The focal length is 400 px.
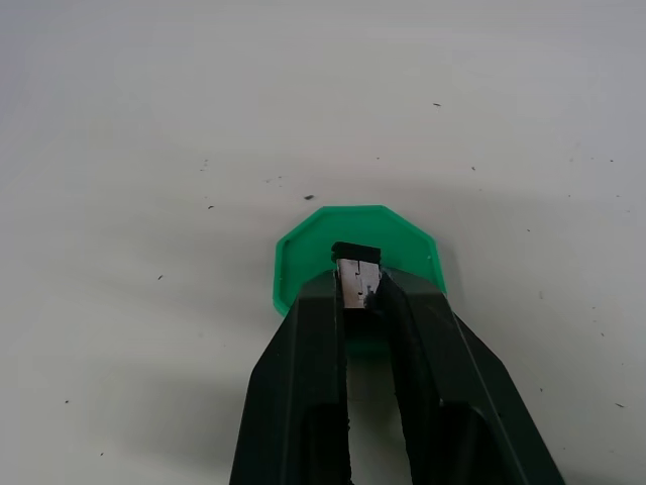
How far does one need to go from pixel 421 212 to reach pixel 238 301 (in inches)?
2.45

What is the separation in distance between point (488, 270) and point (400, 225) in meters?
0.028

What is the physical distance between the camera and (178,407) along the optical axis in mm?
94

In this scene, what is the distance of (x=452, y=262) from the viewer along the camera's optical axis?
0.114 m

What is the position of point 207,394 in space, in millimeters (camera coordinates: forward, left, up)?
(95, 28, -37)

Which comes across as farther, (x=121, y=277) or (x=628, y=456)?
(x=121, y=277)

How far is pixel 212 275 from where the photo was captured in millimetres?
115

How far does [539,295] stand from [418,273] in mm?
34

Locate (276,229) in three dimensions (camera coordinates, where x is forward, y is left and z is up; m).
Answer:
(0.123, 0.015, 0.004)

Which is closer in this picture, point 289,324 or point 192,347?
point 289,324

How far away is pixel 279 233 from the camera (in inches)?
4.78

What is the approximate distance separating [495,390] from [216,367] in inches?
2.57

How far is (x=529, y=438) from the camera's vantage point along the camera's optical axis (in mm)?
58

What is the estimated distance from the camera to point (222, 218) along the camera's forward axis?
0.129 m

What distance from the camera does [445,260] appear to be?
0.115 m

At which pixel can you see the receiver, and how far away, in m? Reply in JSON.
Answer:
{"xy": [358, 278], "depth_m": 0.097}

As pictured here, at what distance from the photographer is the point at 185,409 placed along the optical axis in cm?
9.4

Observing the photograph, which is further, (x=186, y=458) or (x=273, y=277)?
(x=273, y=277)
